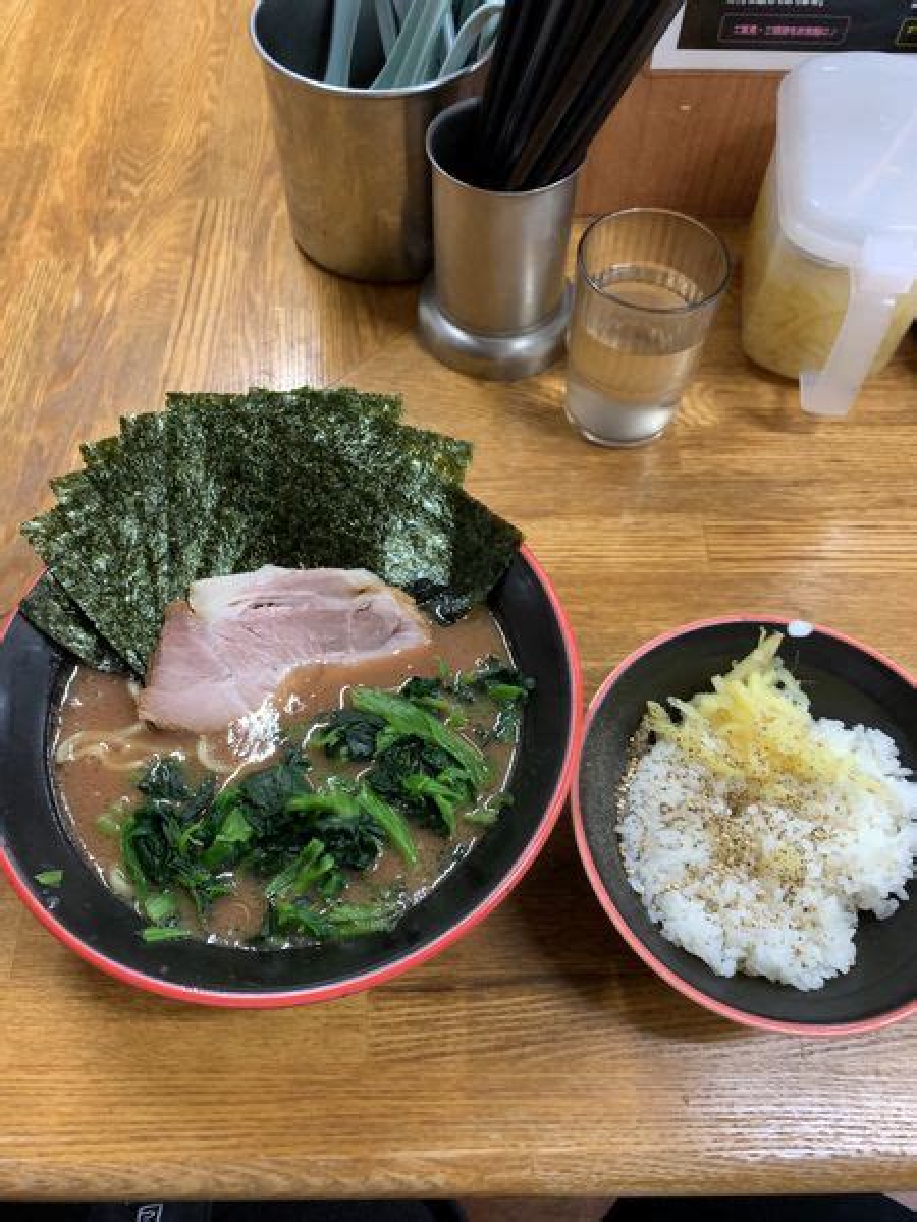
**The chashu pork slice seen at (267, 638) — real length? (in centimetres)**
10.2 centimetres.

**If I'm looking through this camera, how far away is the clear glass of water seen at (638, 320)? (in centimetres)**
54.9 centimetres.

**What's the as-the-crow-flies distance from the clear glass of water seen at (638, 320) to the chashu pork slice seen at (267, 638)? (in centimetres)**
18.6 centimetres.

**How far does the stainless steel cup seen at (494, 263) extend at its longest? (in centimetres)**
11.4 centimetres.

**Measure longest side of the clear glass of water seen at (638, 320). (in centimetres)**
9.6 centimetres.

